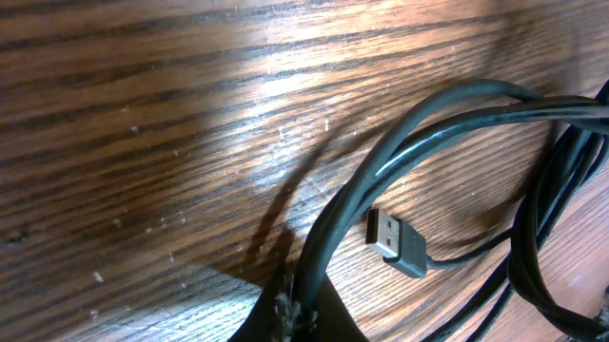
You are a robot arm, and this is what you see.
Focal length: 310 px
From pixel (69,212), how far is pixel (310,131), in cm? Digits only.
5.6

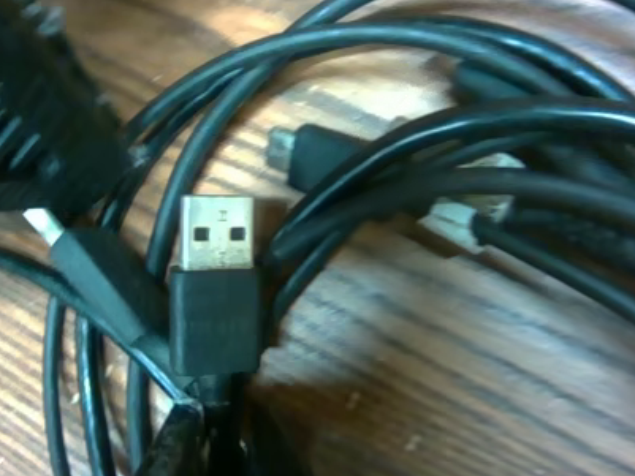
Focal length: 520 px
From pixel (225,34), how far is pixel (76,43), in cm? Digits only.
3.7

